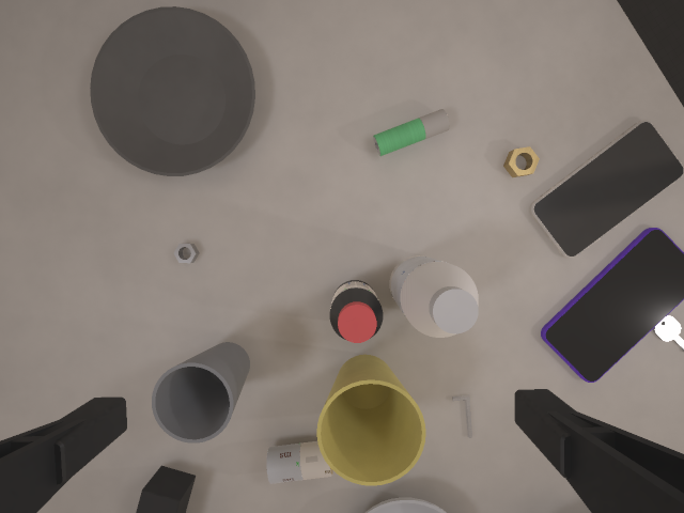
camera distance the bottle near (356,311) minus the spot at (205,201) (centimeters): -9.4
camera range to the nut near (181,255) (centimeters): 40.1
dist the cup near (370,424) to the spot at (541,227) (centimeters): 25.4
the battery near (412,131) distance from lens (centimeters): 37.5
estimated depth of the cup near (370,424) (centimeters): 38.2
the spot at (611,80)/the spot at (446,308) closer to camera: spot at (446,308)
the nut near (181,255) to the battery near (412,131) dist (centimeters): 25.5
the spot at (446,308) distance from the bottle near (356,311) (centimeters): 7.3
